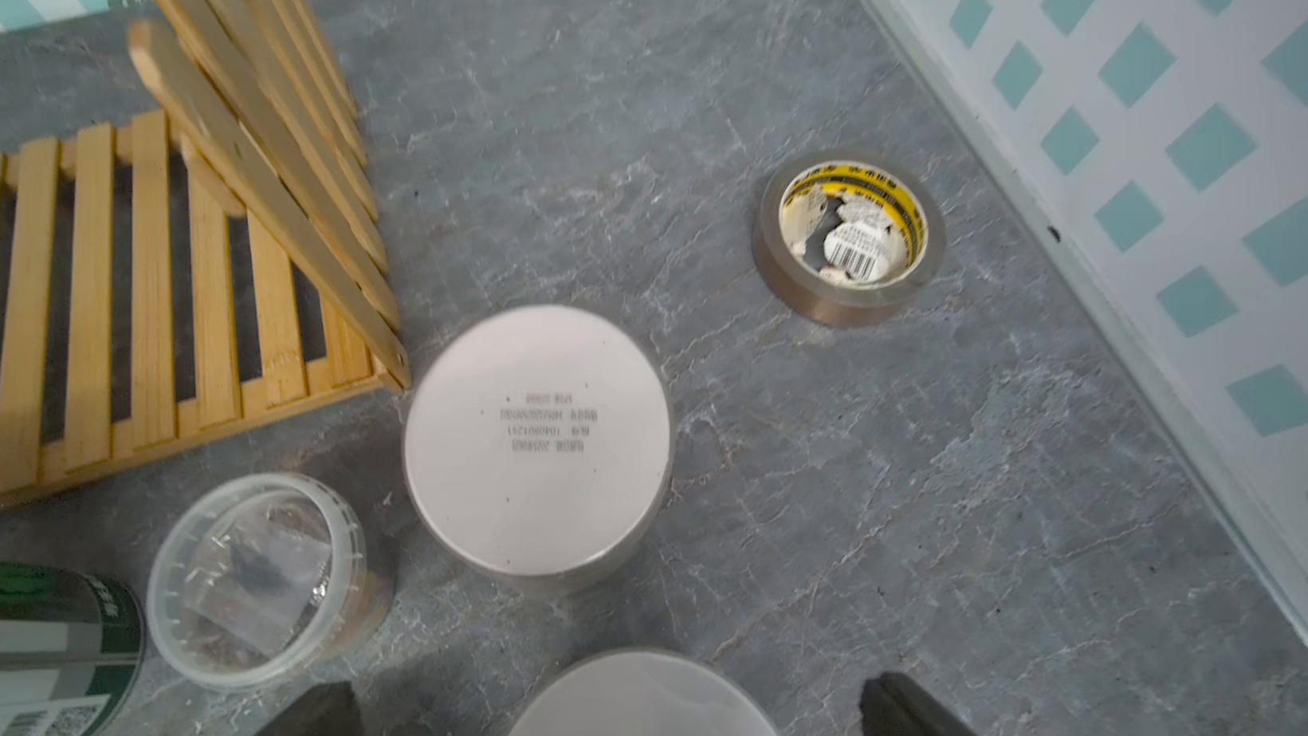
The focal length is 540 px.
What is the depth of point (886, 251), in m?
0.304
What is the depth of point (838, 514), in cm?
25.8
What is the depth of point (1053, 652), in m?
0.236
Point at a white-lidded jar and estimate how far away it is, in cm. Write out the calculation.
Pixel: (541, 431)
Edge pixels: (470, 564), (611, 323)
Size in pixels = sqrt((611 - 470)**2 + (564 - 323)**2) = 279 px
True size ~ 8.5 cm
Distance = focal length * true size / size in pixels = 540 * 8.5 / 279 = 16.5 cm
